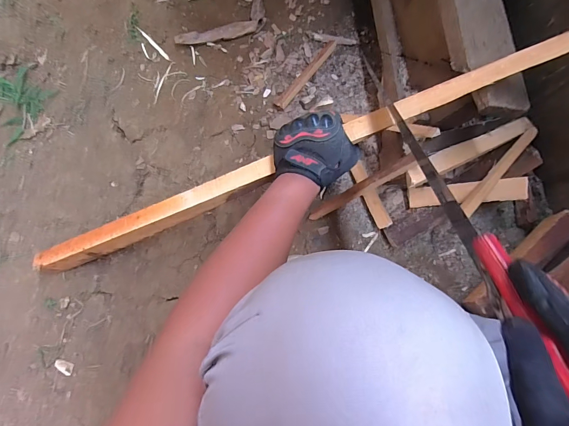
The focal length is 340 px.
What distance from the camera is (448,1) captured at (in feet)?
1.620

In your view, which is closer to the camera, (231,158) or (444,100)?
(444,100)

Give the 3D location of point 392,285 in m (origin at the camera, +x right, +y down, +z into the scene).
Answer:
(0.052, 0.035, 0.161)

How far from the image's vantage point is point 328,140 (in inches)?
17.52

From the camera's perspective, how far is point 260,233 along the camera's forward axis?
0.383 meters

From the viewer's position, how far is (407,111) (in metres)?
0.461

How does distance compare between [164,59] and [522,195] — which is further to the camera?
[164,59]

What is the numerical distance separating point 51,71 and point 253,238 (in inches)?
25.19

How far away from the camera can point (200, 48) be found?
0.708m

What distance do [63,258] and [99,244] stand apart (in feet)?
0.265

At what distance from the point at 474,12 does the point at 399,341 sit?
21.39 inches

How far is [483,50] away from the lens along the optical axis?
0.480 meters

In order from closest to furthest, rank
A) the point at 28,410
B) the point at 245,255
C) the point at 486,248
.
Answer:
the point at 486,248
the point at 245,255
the point at 28,410

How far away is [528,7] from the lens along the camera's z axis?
0.654 metres

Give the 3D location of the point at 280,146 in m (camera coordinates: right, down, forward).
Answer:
(-0.006, -0.093, 0.470)

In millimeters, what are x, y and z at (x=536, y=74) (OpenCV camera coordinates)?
(488, -268, 650)

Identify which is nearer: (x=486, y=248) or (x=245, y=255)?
(x=486, y=248)

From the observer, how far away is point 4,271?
24.40 inches

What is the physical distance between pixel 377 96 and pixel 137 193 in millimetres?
531

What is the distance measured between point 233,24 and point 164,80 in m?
0.185

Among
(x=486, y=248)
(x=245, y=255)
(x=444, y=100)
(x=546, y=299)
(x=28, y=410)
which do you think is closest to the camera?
(x=546, y=299)

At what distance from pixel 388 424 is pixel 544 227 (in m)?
0.655

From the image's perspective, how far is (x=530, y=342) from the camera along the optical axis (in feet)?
0.768
